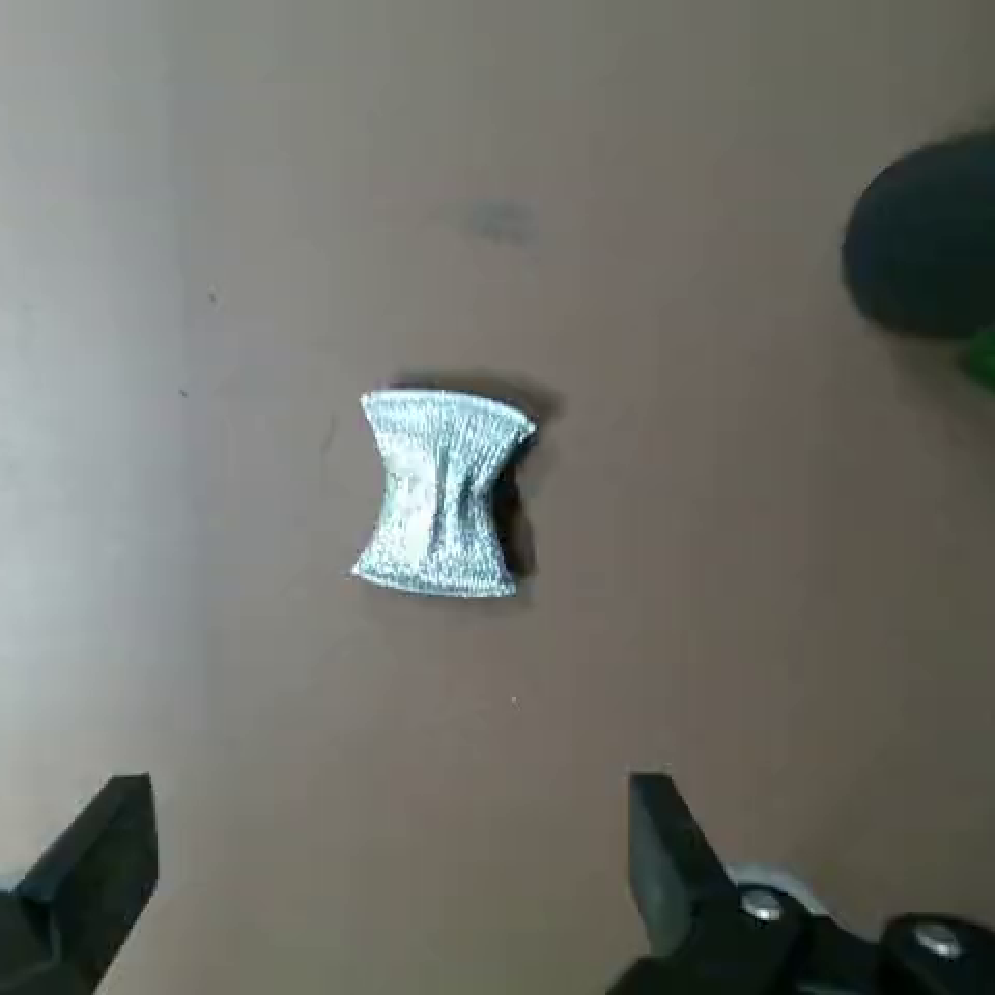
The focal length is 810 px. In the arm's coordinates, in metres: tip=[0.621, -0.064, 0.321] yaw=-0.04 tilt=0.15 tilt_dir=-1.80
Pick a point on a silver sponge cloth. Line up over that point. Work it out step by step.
Silver sponge cloth: at (442, 496)
Where the gripper would land: (442, 461)
Gap right in the picture ≈ 0.000 m
Gap up in the picture ≈ -0.020 m
Picture right, in the arm's axes = (cos(yaw), sin(yaw)) = (cos(-0.04), sin(-0.04)) = (0.999, -0.040)
Picture up, in the arm's axes = (-sin(yaw), cos(yaw)) = (0.040, 0.999)
Move = gap right × picture right + gap up × picture up = 0.000 × (0.999, -0.040) + (-0.020) × (0.040, 0.999) = (-0.001, -0.020) m
Goal = tip + move = (0.621, -0.064) + (-0.001, -0.020) = (0.620, -0.084) m
Distance to move = √((-0.001)² + (-0.020)²) = 0.02002 m
Lined up before the move (within 0.02 m)? 0.02002 ≥ 0.02, so no
